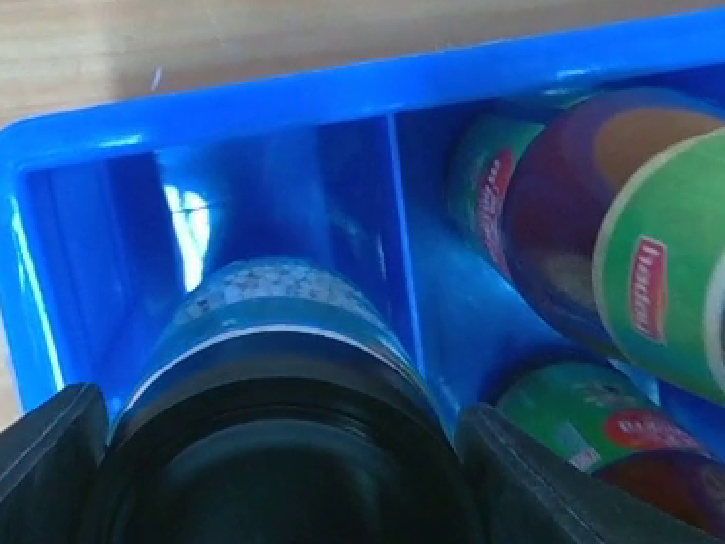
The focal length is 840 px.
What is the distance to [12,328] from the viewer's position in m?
0.178

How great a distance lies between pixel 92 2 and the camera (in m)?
0.245

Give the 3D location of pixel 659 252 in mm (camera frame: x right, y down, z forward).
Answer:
(41, -3, 121)

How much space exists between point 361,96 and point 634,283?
0.239 ft

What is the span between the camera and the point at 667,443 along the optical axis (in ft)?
0.671

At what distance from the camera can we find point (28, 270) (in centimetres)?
17.6

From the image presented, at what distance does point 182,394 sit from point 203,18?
162 millimetres

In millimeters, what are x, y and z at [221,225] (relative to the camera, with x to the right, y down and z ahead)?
(-45, -14, 261)

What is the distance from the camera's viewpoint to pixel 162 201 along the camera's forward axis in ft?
0.844

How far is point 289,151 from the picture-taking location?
0.258 m

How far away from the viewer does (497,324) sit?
0.274 meters

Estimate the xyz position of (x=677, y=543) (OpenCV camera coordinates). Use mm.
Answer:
(31, 27, 86)

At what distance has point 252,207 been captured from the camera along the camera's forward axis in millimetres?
261

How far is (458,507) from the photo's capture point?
12.2cm

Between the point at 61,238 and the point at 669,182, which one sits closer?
the point at 669,182

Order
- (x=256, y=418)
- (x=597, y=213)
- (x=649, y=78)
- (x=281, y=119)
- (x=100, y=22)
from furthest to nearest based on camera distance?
(x=100, y=22) > (x=649, y=78) > (x=281, y=119) > (x=597, y=213) > (x=256, y=418)

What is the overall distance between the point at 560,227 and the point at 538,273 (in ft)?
0.045

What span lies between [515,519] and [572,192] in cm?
6.2

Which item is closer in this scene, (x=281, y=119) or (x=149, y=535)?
(x=149, y=535)

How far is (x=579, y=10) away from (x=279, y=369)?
0.182 m

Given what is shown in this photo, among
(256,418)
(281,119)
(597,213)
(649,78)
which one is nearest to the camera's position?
(256,418)

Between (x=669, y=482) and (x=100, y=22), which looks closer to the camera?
(x=669, y=482)
